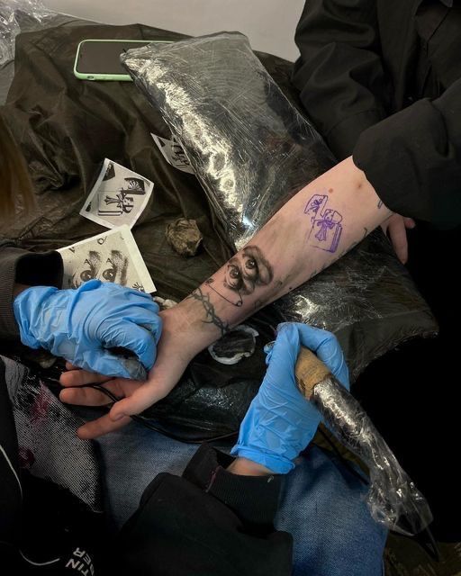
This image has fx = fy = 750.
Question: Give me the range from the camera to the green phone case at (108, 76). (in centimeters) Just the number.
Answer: 96.6

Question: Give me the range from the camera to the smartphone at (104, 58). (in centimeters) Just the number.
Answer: 97.6

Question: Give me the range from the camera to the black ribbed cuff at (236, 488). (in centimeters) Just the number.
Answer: 69.6

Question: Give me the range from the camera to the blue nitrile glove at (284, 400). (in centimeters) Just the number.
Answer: 72.5

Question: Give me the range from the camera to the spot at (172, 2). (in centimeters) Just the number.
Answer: 120.0

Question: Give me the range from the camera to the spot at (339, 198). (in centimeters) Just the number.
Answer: 75.9

